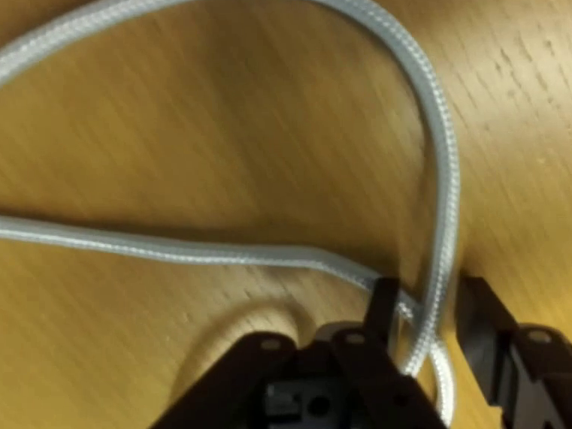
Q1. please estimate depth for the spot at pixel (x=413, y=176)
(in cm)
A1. 15.8 centimetres

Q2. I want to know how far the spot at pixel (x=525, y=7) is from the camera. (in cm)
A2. 14.3 centimetres

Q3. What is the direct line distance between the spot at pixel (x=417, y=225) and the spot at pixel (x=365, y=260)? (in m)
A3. 0.019 metres

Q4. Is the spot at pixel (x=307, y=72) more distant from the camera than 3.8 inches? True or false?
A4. True

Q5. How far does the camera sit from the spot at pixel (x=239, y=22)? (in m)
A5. 0.148 metres

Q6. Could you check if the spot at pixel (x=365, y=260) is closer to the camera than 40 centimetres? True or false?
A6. True

